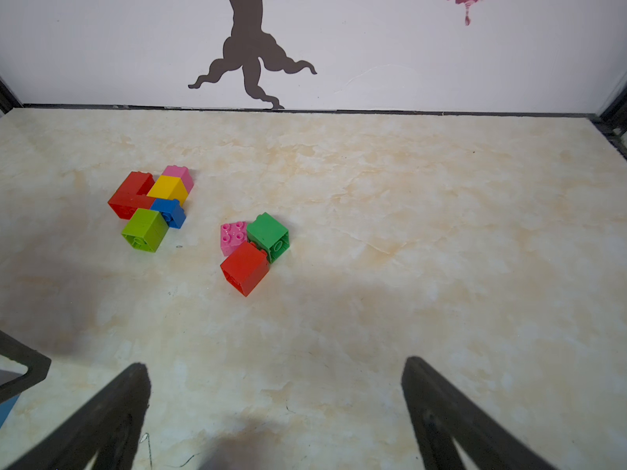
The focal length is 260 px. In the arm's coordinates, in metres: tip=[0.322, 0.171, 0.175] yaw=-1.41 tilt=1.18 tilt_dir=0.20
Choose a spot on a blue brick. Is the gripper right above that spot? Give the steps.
Blue brick: at (169, 208)
Spot straight below the gripper: (298, 430)
Offset right in the image ≈ -0.149 m
Offset up in the image ≈ 0.208 m
Image right, in the arm's axes = (cos(yaw), sin(yaw)) = (cos(-1.41), sin(-1.41)) = (0.160, -0.987)
Image up, in the arm's axes = (-sin(yaw), cos(yaw)) = (0.987, 0.160)
Move = offset right * image right + offset up * image up = -0.149 * (0.160, -0.987) + 0.208 * (0.987, 0.160) = (0.181, 0.180) m
Target = tip + move = (0.322, 0.171) + (0.181, 0.180) = (0.503, 0.351) m
Length of the move = sqrt(0.181^2 + 0.180^2) = 0.255 m
Lined up (within 0.02 m)? 0.255 >= 0.02, so no
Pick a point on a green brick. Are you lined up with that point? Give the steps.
Green brick: at (145, 229)
Spot straight below the gripper: (298, 430)
Offset right in the image ≈ -0.171 m
Offset up in the image ≈ 0.179 m
Image right, in the arm's axes = (cos(yaw), sin(yaw)) = (cos(-1.41), sin(-1.41)) = (0.160, -0.987)
Image up, in the arm's axes = (-sin(yaw), cos(yaw)) = (0.987, 0.160)
Move = offset right * image right + offset up * image up = -0.171 * (0.160, -0.987) + 0.179 * (0.987, 0.160) = (0.149, 0.197) m
Target = tip + move = (0.322, 0.171) + (0.149, 0.197) = (0.471, 0.368) m
Length of the move = sqrt(0.149^2 + 0.197^2) = 0.247 m
Lined up (within 0.02 m)? 0.247 >= 0.02, so no
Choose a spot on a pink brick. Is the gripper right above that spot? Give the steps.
Pink brick: at (180, 172)
Spot straight below the gripper: (298, 430)
Offset right in the image ≈ -0.149 m
Offset up in the image ≈ 0.271 m
Image right, in the arm's axes = (cos(yaw), sin(yaw)) = (cos(-1.41), sin(-1.41)) = (0.160, -0.987)
Image up, in the arm's axes = (-sin(yaw), cos(yaw)) = (0.987, 0.160)
Move = offset right * image right + offset up * image up = -0.149 * (0.160, -0.987) + 0.271 * (0.987, 0.160) = (0.244, 0.190) m
Target = tip + move = (0.322, 0.171) + (0.244, 0.190) = (0.566, 0.361) m
Length of the move = sqrt(0.244^2 + 0.190^2) = 0.309 m
Lined up (within 0.02 m)? 0.309 >= 0.02, so no
